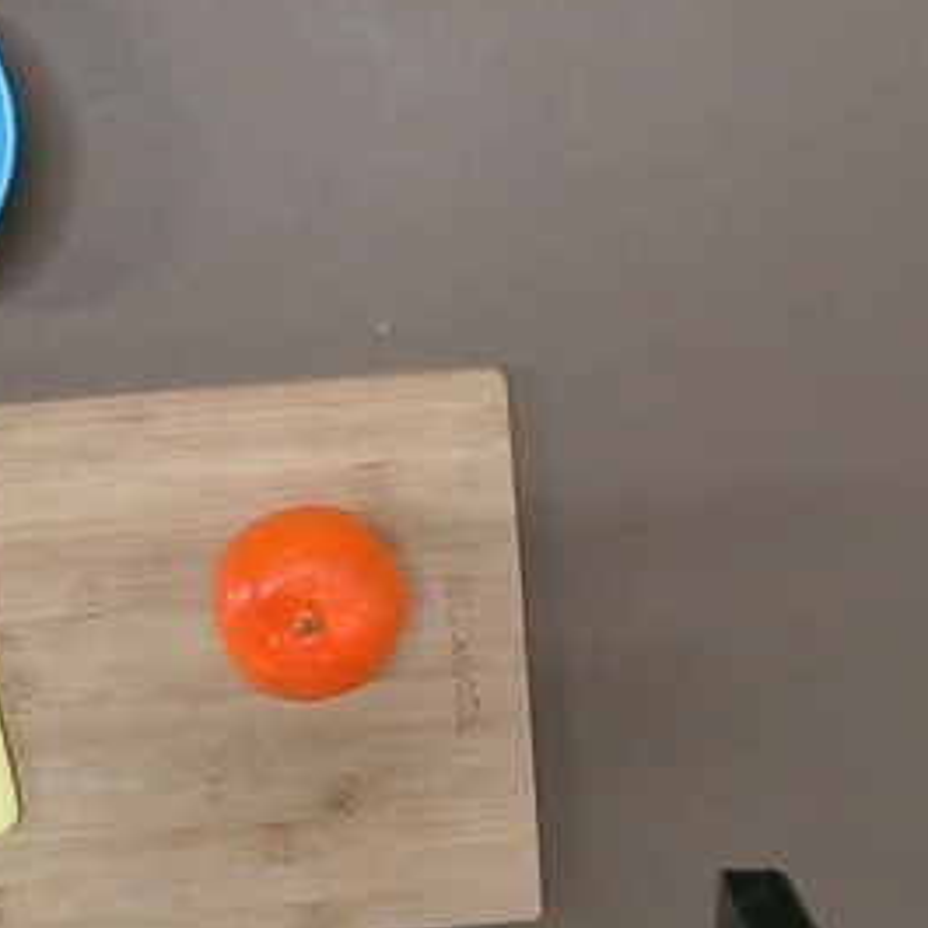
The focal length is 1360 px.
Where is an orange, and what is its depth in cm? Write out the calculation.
Position in the image: (313, 600)
Edge pixels: (309, 506), (309, 698)
Size in the image = 698 - 506 = 192 px
Actual size ≈ 7.3 cm
Depth = focal length · actual size / size in the image = 1360 · 7.3 / 192 = 51.7 cm
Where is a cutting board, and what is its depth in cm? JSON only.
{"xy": [197, 810], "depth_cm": 57.2}
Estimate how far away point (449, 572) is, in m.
0.564
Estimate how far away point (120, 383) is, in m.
0.567
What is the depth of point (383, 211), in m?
0.562
